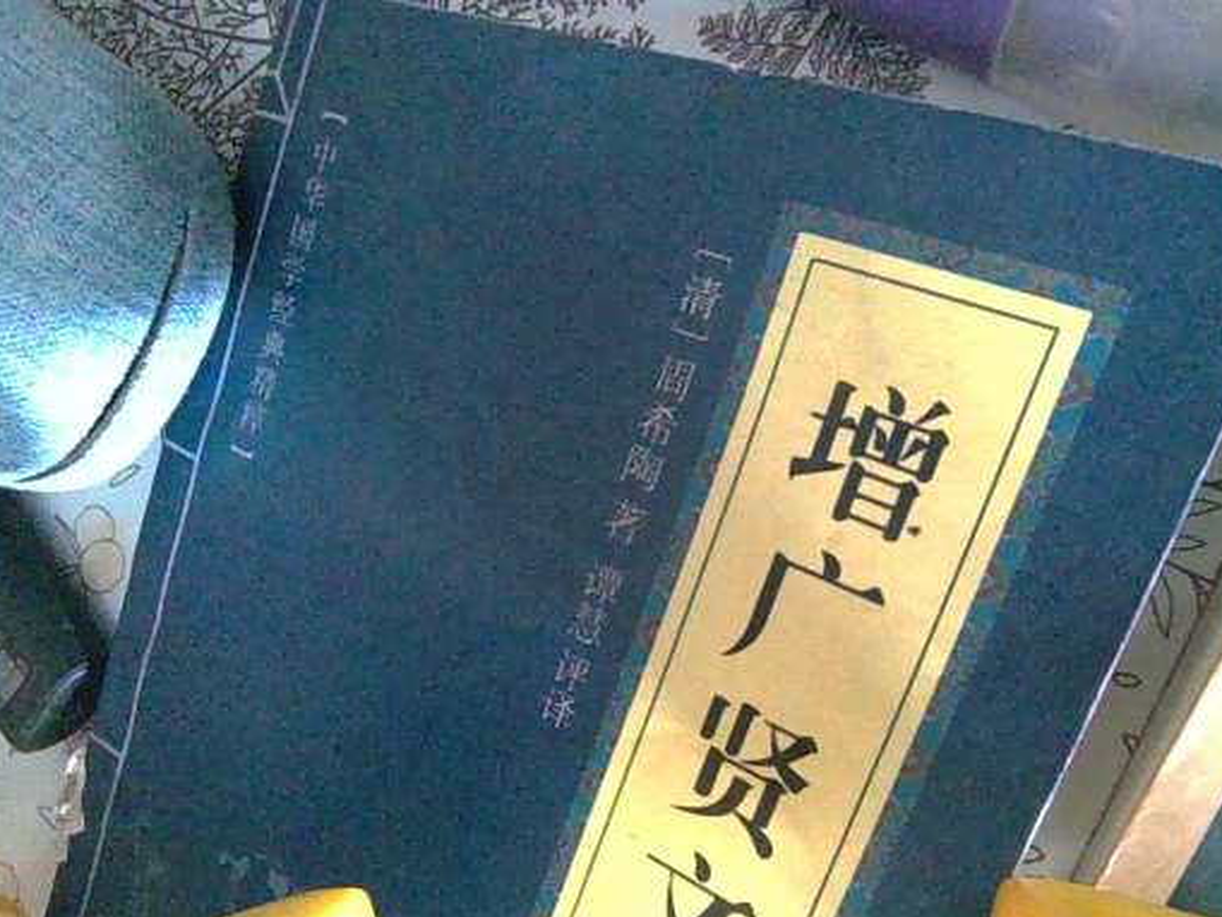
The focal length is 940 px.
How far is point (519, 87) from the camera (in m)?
0.114
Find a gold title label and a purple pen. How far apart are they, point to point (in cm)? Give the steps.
Gold title label: at (803, 673), depth ≈ 9.9 cm
Purple pen: at (1079, 49), depth ≈ 10.0 cm
Gap in the image plane ≈ 7.4 cm
Depth gap = 10.0 − 9.9 = 0.1 cm
Total distance = √(gap in the image plane² + depth gap²) = √(7.4² + 0.1²) = 7.4 cm
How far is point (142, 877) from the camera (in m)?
0.145
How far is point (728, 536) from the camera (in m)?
0.102
